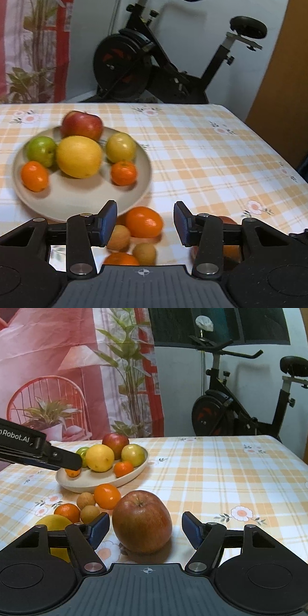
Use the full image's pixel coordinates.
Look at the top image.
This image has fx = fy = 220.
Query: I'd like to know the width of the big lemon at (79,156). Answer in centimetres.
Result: 6.3
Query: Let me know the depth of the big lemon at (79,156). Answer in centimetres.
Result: 25.9
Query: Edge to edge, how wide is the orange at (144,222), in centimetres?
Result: 4.3
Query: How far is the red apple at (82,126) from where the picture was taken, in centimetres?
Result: 29.9
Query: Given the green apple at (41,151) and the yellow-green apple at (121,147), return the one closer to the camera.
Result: green apple
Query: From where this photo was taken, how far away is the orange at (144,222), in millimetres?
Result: 226
